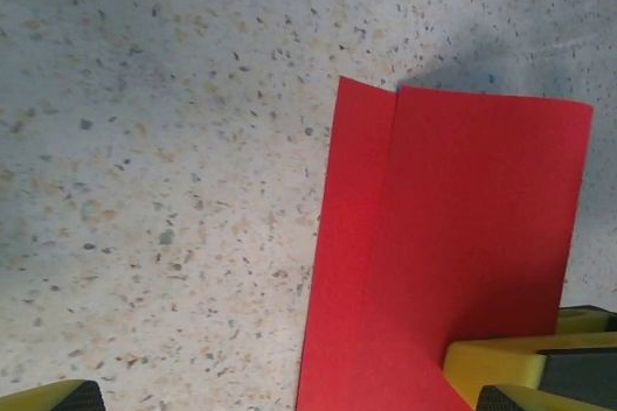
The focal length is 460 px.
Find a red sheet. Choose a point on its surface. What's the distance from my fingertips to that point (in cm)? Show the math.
Where the fingertips would meet: pixel (288, 403), depth: about 9.3 cm
Red sheet: pixel (448, 213), depth: about 18.1 cm
Forward = object depth - fingertip depth = 18.1 - 9.3 = 8.8 cm
Right of the fingertips: about 6.5 cm
Down from the fingertips: about -4.4 cm
Distance = sqrt(forward^2 + right^2 + down^2) = sqrt(8.8^2 + 6.5^2 + (-4.4)^2) = 11.8 cm
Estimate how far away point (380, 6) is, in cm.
17.2
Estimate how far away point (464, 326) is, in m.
0.182
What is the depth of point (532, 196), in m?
0.176
